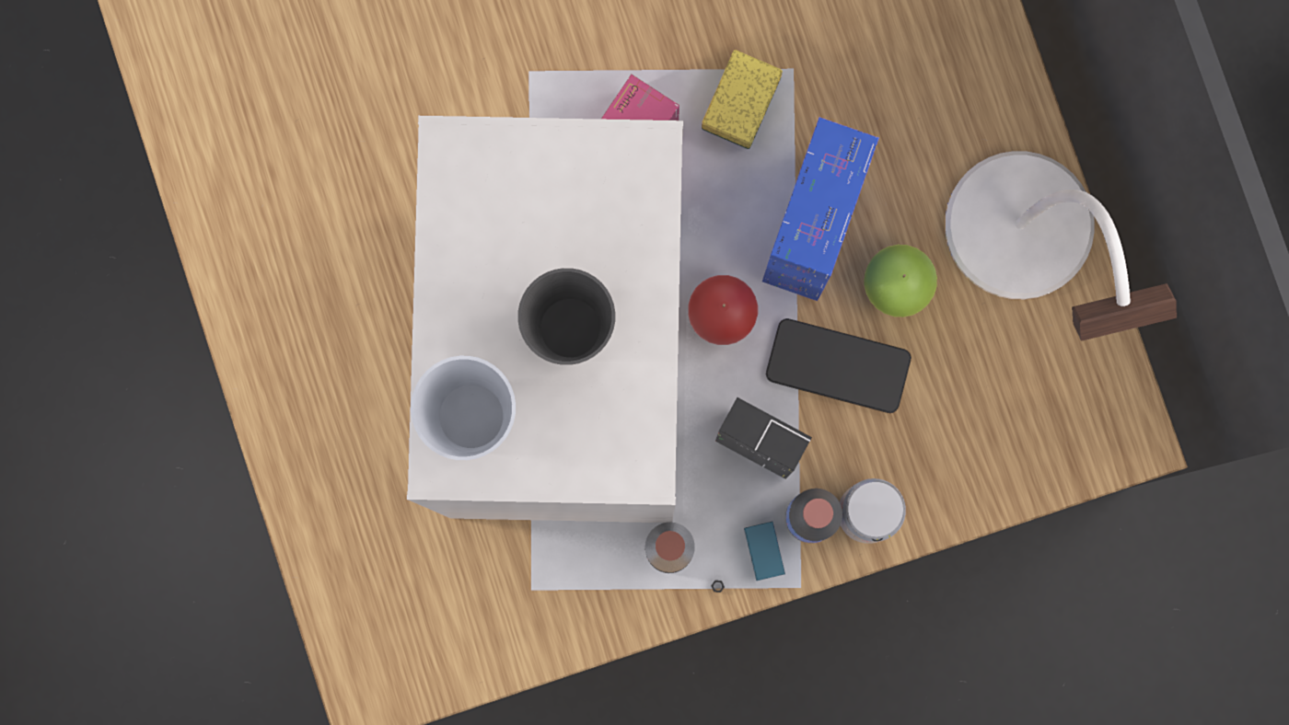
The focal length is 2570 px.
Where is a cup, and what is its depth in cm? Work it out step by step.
Position in the image: (463, 408)
Edges: (411, 408), (515, 408)
Apparent span = 515 − 411 = 104 px
Actual span ≈ 9.4 cm
Distance from the camera = focal length × actual span / apparent span = 2570 × 9.4 / 104 = 232.3 cm
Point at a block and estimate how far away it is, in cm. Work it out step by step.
Position in the image: (764, 551)
Edges: (758, 524), (770, 577)
Apparent span = √((770 − 758)² + (577 − 524)²) = 54 px
Actual span ≈ 5.7 cm
Distance from the camera = focal length × actual span / apparent span = 2570 × 5.7 / 54 = 271.3 cm
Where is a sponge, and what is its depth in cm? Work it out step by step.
Position in the image: (741, 99)
Edges: (724, 138), (759, 60)
Apparent span = √((759 − 724)² + (138 − 60)²) = 85 px
Actual span ≈ 9.3 cm
Distance from the camera = focal length × actual span / apparent span = 2570 × 9.3 / 85 = 281.2 cm
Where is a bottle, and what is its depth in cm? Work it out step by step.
Position in the image: (669, 547)
Edges: (645, 547), (694, 547)
Apparent span = 694 − 645 = 49 px
Actual span ≈ 5.0 cm
Distance from the camera = focal length × actual span / apparent span = 2570 × 5.0 / 49 = 262.2 cm
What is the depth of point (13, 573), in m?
3.523
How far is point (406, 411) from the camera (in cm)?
277.0
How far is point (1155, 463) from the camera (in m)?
2.761
